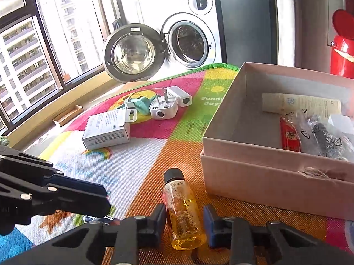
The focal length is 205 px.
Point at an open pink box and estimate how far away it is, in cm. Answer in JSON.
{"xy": [299, 172], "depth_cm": 13.6}
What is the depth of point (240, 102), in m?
0.267
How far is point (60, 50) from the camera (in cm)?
160.3
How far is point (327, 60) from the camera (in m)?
0.947
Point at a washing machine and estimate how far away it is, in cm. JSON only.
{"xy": [187, 43], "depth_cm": 139.6}
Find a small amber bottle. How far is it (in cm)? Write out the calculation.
Pixel: (183, 216)
Opposite edges: (168, 211), (198, 206)
Size in pixels = √((198 - 168)² + (211 - 206)²) = 30 px
Real size ≈ 2.0 cm
Distance = focal length · real size / size in pixels = 205 · 2.0 / 30 = 13.7 cm
